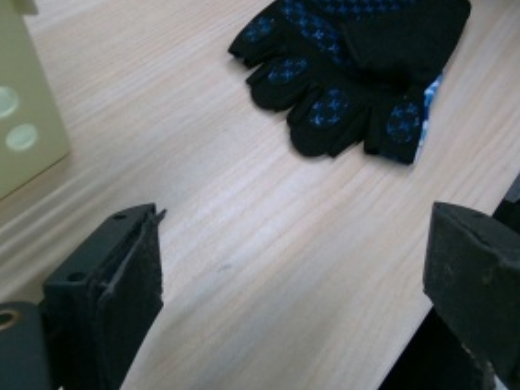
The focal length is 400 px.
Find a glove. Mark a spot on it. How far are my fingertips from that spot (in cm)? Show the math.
Where the fingertips would meet: at (296, 225), depth ≈ 11.4 cm
Glove: at (350, 43), depth ≈ 16.9 cm
Forward = object depth - fingertip depth = 16.9 - 11.4 = 5.5 cm
Right of the fingertips ≈ 2.7 cm
Down from the fingertips ≈ -7.3 cm
Total distance = √(forward² + right² + down²) = √(5.5² + 2.7² + (-7.3)²) = 9.5 cm
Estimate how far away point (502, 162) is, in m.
0.168
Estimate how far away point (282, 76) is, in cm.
16.5
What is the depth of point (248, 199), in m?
0.144
